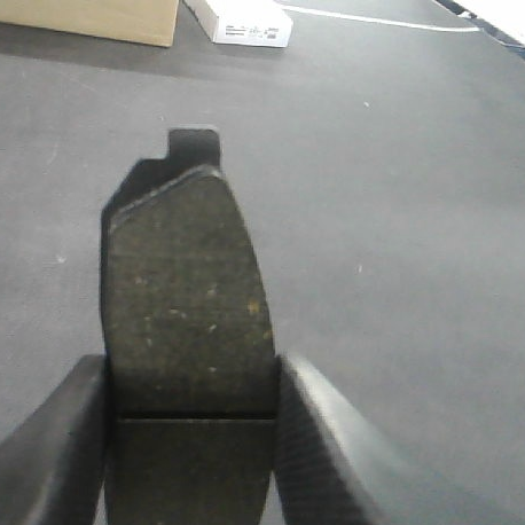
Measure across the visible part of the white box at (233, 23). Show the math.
Actual span: about 15.8 cm
Edge pixels: (201, 23), (291, 23)
Span in the image = 291 - 201 = 90 px
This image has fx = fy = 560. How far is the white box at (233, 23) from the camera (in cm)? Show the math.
Depth = focal length * actual span / span in the image = 560 * 15.8 / 90 = 98.3 cm
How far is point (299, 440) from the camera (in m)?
0.102
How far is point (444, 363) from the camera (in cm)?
45.7
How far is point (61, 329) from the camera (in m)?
0.419
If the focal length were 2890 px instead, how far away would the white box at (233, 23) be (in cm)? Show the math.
Depth = focal length * actual span / span in the image = 2890 * 15.8 / 90 = 507.4 cm
